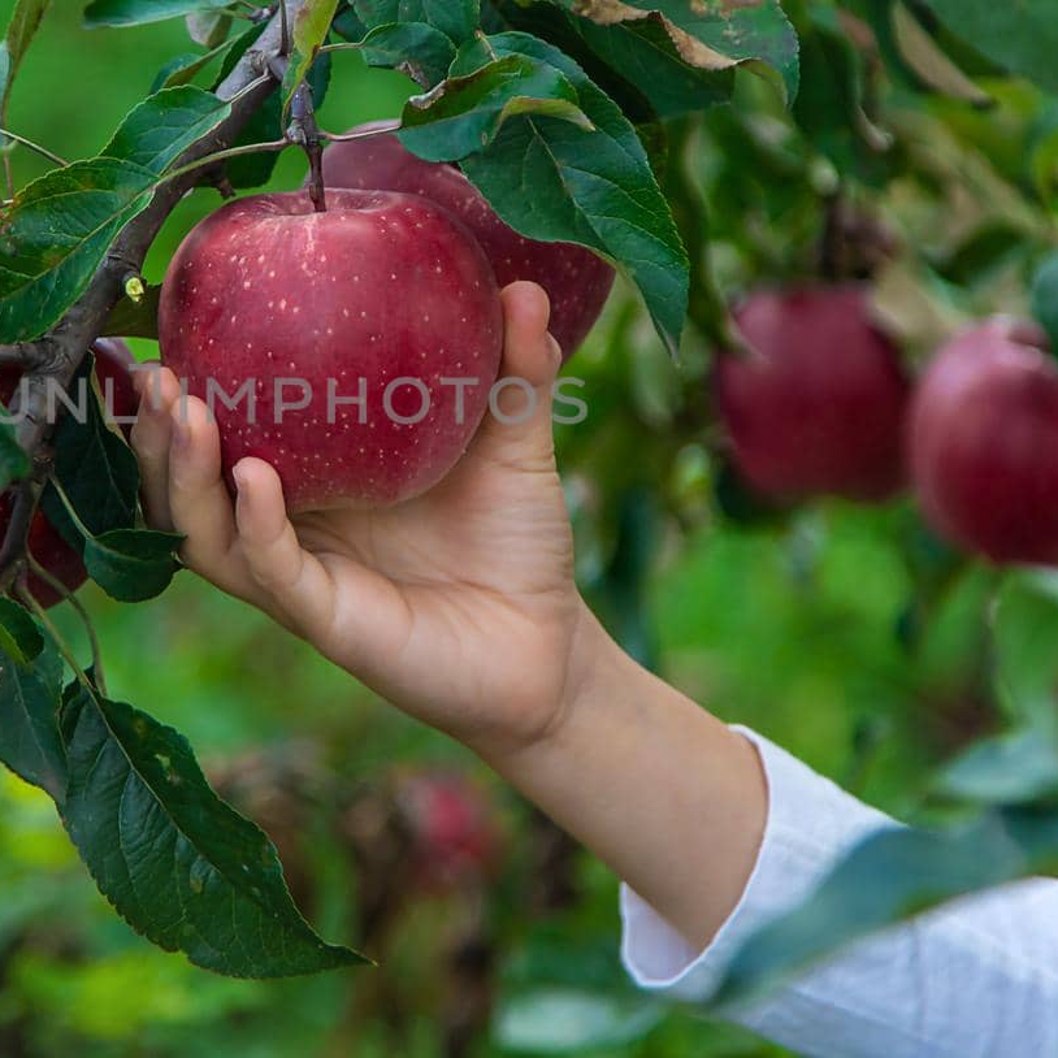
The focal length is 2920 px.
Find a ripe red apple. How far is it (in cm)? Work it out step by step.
Position in the image: (335, 339)
Edge pixels: (169, 264), (523, 413)
Apparent span = sqrt((523 - 169)^2 + (413 - 264)^2) = 384 px
Actual span ≈ 7.8 cm
Distance = focal length * actual span / apparent span = 2920 * 7.8 / 384 = 59.3 cm
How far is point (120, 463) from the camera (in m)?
0.60
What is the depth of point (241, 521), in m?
0.60
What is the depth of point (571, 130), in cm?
56.7
